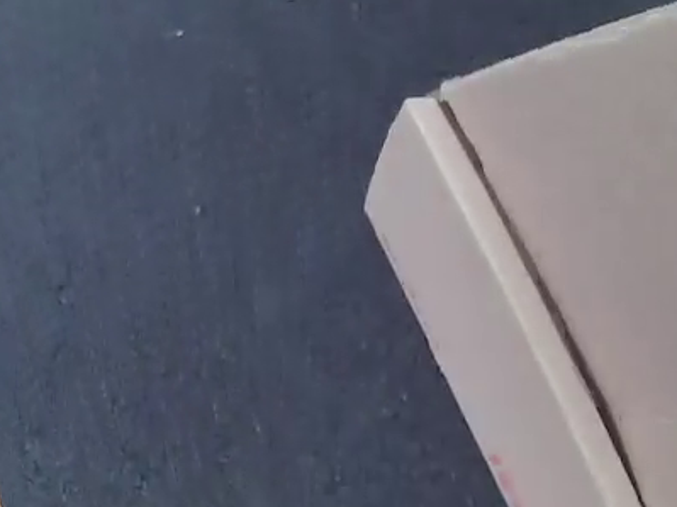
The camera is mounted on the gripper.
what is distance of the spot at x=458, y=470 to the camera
It's about 24.3 cm away.
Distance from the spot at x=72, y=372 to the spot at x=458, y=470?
10.7 cm or so.
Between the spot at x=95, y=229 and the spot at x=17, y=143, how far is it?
3.6 cm or so.
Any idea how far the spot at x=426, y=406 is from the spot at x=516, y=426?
About 4.9 cm.
